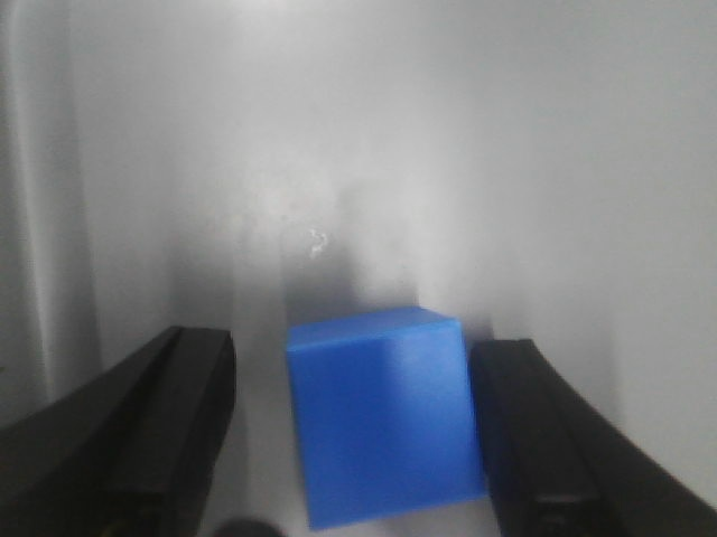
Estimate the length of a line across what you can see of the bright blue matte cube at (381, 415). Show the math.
Real size ≈ 3.4 cm
Edge pixels: (297, 428), (471, 402)
Apparent size = √((471 - 297)² + (428 - 402)²) = 176 px
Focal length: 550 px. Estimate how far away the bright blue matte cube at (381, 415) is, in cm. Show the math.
Distance from the camera = focal length · real size / apparent size = 550 · 3.4 / 176 = 10.6 cm
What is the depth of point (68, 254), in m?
0.134
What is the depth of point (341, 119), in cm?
14.5
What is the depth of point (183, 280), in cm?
13.9
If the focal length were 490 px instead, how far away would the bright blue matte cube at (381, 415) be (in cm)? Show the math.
Distance from the camera = focal length · real size / apparent size = 490 · 3.4 / 176 = 9.5 cm
